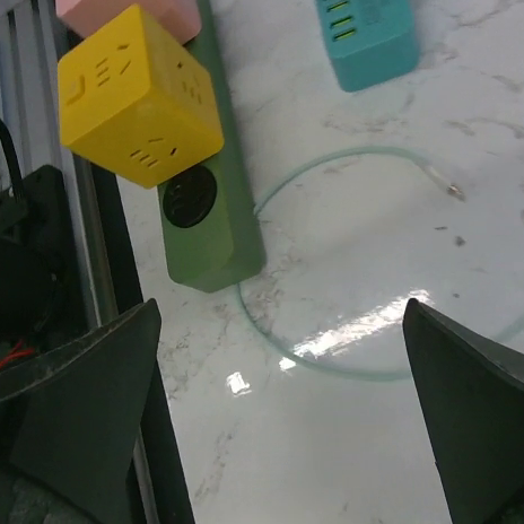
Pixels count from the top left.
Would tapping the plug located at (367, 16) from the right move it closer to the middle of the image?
yes
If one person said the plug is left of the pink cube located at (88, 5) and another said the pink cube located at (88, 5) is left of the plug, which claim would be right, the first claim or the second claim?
the second claim
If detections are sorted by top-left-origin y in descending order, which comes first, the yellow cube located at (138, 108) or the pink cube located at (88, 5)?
the yellow cube
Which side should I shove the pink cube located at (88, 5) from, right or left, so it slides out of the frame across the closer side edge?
right
